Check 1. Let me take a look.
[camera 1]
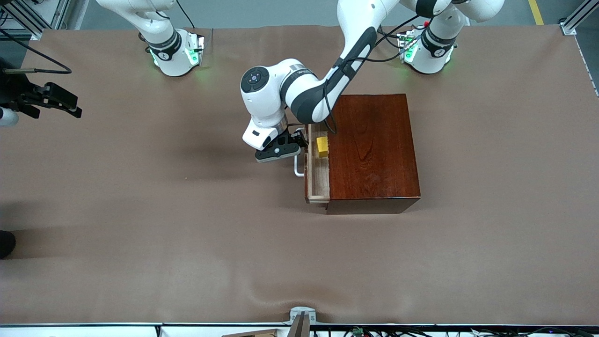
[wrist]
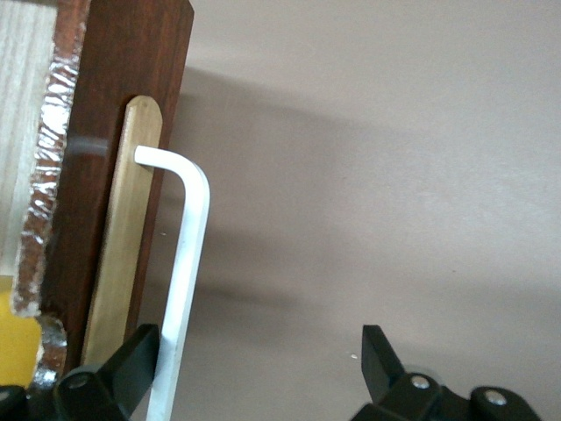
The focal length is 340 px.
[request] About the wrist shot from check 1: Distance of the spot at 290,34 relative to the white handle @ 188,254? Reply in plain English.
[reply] About 223 millimetres apart.
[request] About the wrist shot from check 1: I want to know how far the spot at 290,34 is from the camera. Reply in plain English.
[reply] Roughly 281 millimetres from the viewpoint.
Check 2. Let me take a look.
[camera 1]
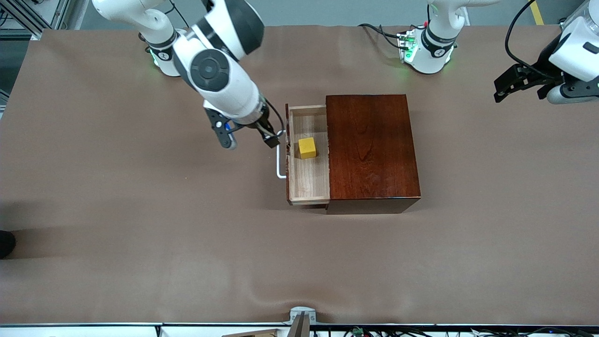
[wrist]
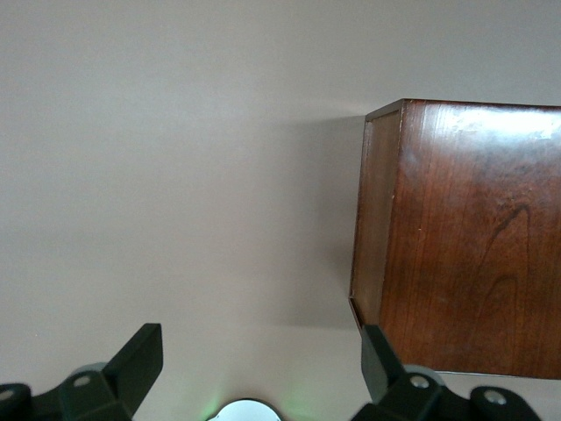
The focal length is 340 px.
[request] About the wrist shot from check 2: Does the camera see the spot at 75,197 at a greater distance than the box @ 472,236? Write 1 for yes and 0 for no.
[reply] 1
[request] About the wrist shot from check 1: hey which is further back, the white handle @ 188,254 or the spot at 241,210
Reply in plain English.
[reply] The farther one is the spot at 241,210.
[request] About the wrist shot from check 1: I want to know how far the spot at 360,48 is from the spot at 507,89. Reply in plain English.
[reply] approx 119 millimetres
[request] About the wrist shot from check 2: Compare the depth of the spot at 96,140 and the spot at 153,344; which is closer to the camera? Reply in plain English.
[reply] The spot at 153,344 is closer.
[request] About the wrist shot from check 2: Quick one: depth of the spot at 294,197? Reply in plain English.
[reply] Depth: 622 millimetres.
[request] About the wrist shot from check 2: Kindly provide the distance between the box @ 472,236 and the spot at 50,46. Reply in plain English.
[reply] The distance is about 732 millimetres.
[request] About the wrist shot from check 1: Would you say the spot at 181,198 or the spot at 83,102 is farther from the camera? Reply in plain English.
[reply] Farther: the spot at 181,198
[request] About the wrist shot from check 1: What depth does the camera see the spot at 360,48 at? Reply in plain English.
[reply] About 275 millimetres from the camera.
